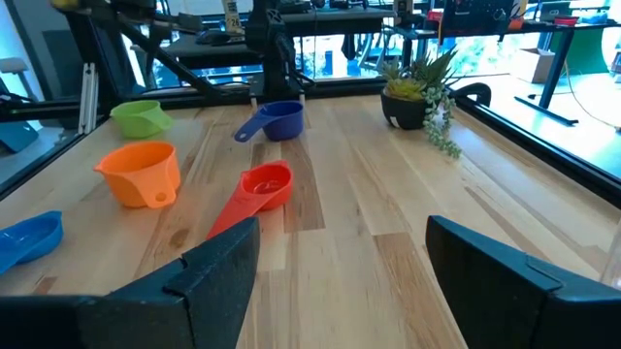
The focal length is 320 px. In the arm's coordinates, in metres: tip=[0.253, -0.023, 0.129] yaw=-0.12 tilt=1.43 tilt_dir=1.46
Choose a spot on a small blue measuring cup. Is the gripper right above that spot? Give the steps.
Small blue measuring cup: at (283, 130)
Spot straight below the gripper: below the picture
Offset right in the picture ≈ -0.067 m
Offset up in the picture ≈ 0.400 m
Picture right, in the arm's axes = (cos(yaw), sin(yaw)) = (cos(-0.12), sin(-0.12)) = (0.993, -0.120)
Picture up, in the arm's axes = (-sin(yaw), cos(yaw)) = (0.120, 0.993)
Move = offset right × picture right + offset up × picture up = -0.067 × (0.993, -0.120) + 0.400 × (0.120, 0.993) = (-0.019, 0.405) m
New position = tip + move = (0.253, -0.023) + (-0.019, 0.405) = (0.234, 0.382) m
Distance to move = √((-0.019)² + 0.405²) = 0.405 m
Lined up (within 0.02 m)? 0.405 ≥ 0.02, so no
